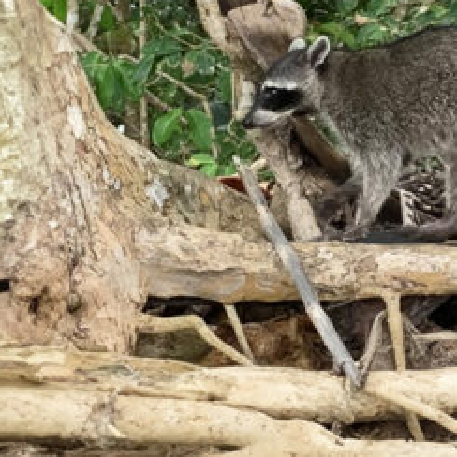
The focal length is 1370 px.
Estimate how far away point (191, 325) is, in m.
3.996
